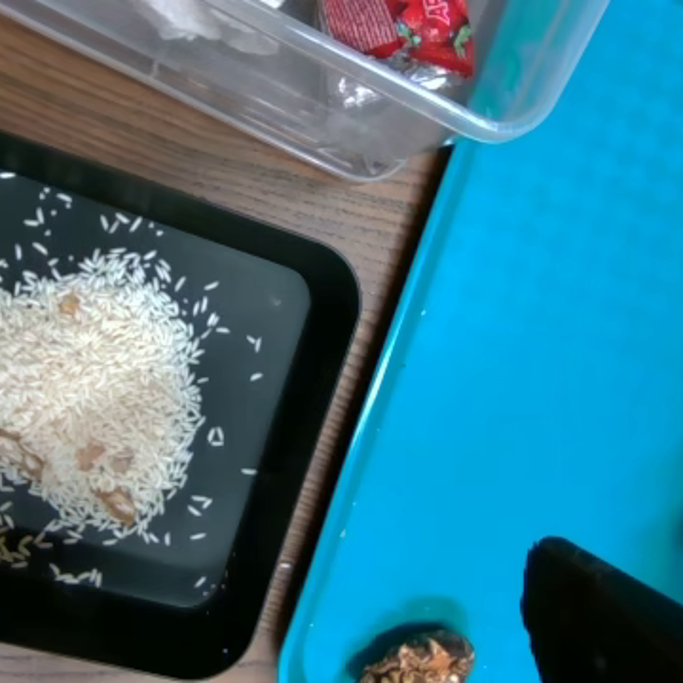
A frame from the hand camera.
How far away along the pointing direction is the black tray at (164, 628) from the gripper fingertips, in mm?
Counting only the direction the gripper points, the black tray at (164, 628) is ahead of the jaw tips by 120 mm.

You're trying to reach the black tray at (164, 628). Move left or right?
Aligning the TCP with the black tray at (164, 628) requires a shift to the left.

